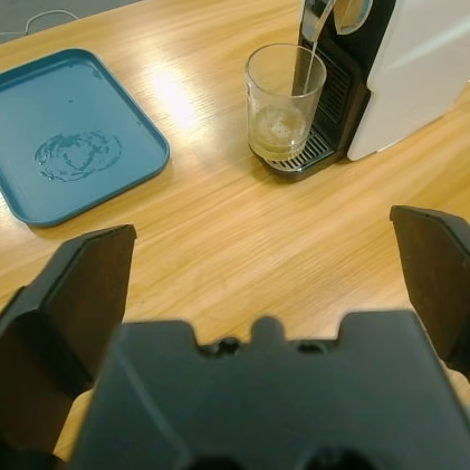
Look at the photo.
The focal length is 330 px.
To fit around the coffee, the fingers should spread 58 mm.
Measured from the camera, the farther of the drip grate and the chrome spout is the drip grate.
